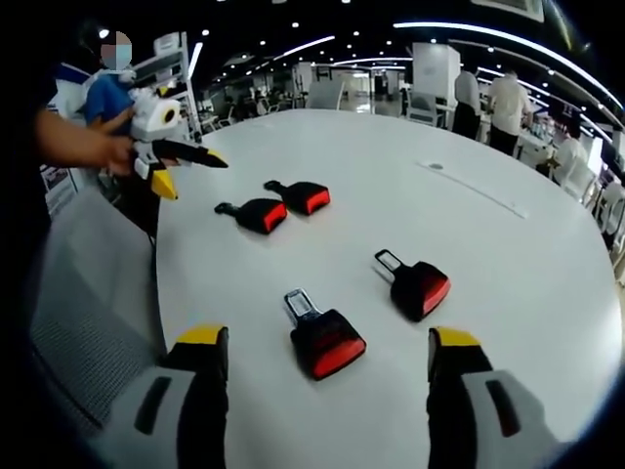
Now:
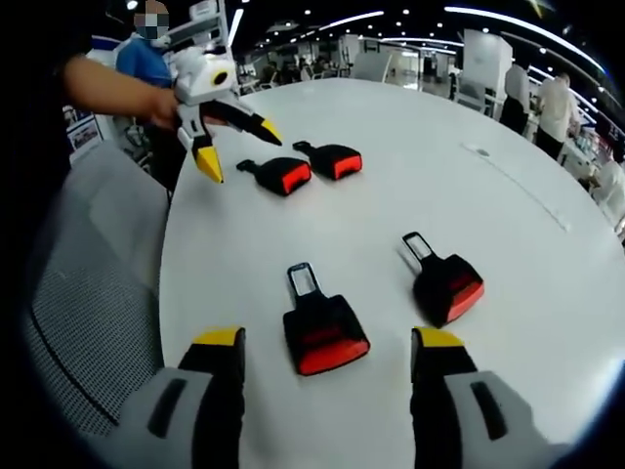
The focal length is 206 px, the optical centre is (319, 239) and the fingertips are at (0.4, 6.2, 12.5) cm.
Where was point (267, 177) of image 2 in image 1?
[247, 218]
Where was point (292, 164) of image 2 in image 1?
[269, 205]
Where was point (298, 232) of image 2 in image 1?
[285, 263]
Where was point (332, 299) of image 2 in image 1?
[327, 313]
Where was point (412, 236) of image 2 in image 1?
[382, 253]
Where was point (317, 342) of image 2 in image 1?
[322, 349]
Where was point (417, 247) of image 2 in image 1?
[388, 261]
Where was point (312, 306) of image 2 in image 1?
[311, 322]
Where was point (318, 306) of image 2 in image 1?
[317, 321]
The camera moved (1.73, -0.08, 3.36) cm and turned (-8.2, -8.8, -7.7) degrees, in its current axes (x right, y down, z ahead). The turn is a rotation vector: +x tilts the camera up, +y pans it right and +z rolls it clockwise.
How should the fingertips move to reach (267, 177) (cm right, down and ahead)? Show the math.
Same point in image 1: (247, 218)
Lens distortion: small
Corrected for the turn = (247, 218) rotated by (8.2, 8.8, 7.7) degrees = (285, 182)
Shift in x = 285 - 267 = 18 px
Pixels from centre = 285 - 319 = -34 px
Depth = (focal length · move right - pixels from centre · move ahead) / shift = (206 · 1.73 - (-34) · 3.36) / 18 = (356.38 - (-114.24)) / 18 = 470.62 / 18 = 26.1 cm
Right of the camera ≈ -7.1 cm
Down from the camera ≈ -8.2 cm
From the fingertips = (right, down, depth) - fingertips = (-7.1, -8.2, 26.1) - (0.4, 6.2, 12.5) = (-7.5, -14.4, 13.6) cm
Between the fingers? no
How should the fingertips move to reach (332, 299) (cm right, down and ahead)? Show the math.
Same point in image 1: (327, 313)
Lens distortion: small
Corrected for the turn = (327, 313) rotated by (8.2, 8.8, 7.7) degrees = (350, 284)
Shift in x = 350 - 332 = 18 px
Pixels from centre = 350 - 319 = 31 px
Depth = (focal length · move right - pixels from centre · move ahead) / shift = (206 · 1.73 - 31 · 3.36) / 18 = (356.38 - 104.16) / 18 = 252.22 / 18 = 14.0 cm
Right of the camera = (x - centre x) · depth / focal length = (332 - 319) · 14.0 / 206 = 0.9 cm
Down from the camera = (y - centre y) · depth / focal length = (299 - 239) · 14.0 / 206 = 4.1 cm
From the fingertips = (right, down, depth) - fingertips = (0.9, 4.1, 14.0) - (0.4, 6.2, 12.5) = (0.5, -2.1, 1.5) cm
Between the fingers? no
